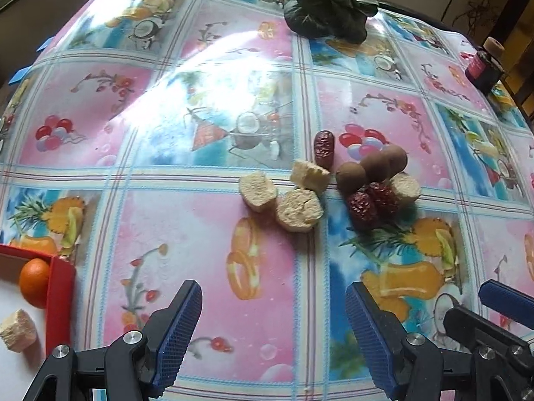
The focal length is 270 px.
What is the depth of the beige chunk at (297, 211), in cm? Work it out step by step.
True size: about 3.0 cm
Opposite edges: (283, 227), (315, 193)
Size in pixels = sqrt((315 - 283)^2 + (227 - 193)^2) = 47 px
Distance from the camera = focal length * true size / size in pixels = 270 * 3.0 / 47 = 17.2 cm
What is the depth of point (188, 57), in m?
0.242
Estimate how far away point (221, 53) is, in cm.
24.8
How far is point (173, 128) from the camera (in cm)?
20.4
